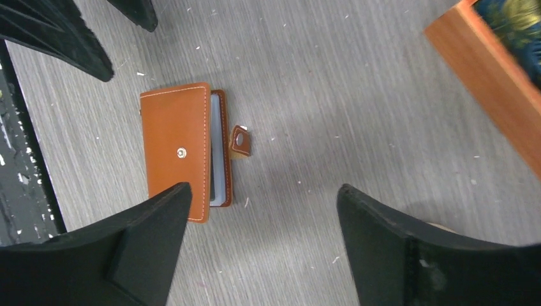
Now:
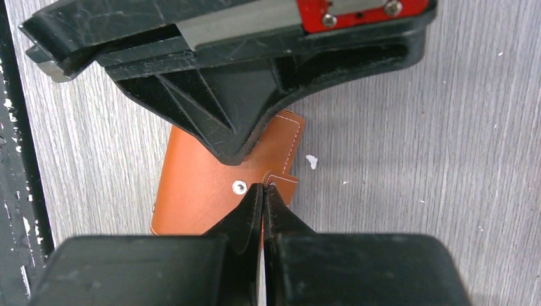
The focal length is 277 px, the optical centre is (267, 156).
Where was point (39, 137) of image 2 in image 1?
[52, 168]
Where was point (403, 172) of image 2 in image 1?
[313, 118]
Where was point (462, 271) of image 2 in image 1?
[394, 186]
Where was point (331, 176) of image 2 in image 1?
[260, 137]
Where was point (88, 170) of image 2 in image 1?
[88, 183]
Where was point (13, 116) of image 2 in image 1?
[33, 158]
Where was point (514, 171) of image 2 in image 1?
[396, 93]
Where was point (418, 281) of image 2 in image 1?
on the gripper
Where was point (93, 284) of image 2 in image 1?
on the gripper
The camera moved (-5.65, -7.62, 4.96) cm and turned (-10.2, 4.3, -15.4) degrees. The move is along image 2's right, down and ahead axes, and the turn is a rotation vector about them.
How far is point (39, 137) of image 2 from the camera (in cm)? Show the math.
Match in image 1: (52, 168)
Lens distortion: small
Without the rotation = (52, 168) rotated by (10.2, -4.3, 15.4) degrees = (22, 52)
Shift in y = 52 - 137 = -85 px
Pixels from centre = 52 - 156 = -104 px
Depth = (focal length * move down - pixels from centre * move ahead) / shift = (277 * (-7.62) - (-104) * 4.96) / (-85) = (-2110.74 - (-515.84)) / (-85) = -1594.9 / (-85) = 18.8 cm
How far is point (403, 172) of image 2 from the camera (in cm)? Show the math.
Match in image 1: (313, 118)
Lens distortion: small
Without the rotation = (313, 118) rotated by (10.2, -4.3, 15.4) degrees = (309, 79)
Shift in x = 309 - 403 = -94 px
Pixels from centre = 309 - 267 = 42 px
Depth = (focal length * move right - pixels from centre * move ahead) / shift = (277 * (-5.65) - 42 * 4.96) / (-94) = (-1565.05 - 208.32) / (-94) = -1773.37 / (-94) = 18.9 cm
